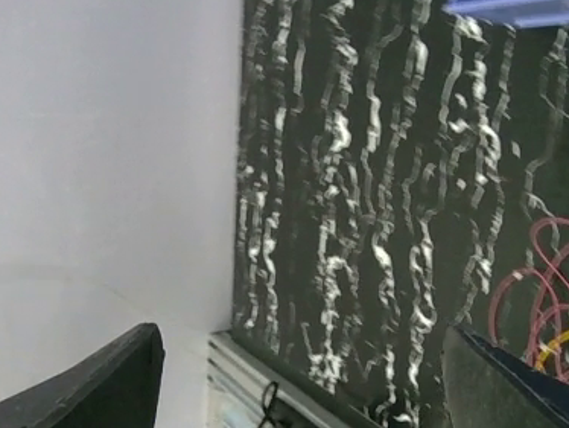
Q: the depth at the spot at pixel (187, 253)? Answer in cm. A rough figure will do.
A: Around 90 cm.
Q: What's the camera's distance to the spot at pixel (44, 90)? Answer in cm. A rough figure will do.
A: 76 cm or so.
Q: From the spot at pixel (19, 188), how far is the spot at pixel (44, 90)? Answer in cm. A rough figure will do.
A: Close to 13 cm.
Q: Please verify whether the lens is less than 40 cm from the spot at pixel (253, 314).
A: Nope
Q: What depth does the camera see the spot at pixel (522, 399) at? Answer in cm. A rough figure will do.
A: 9 cm.
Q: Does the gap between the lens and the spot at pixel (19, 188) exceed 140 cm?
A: Nope
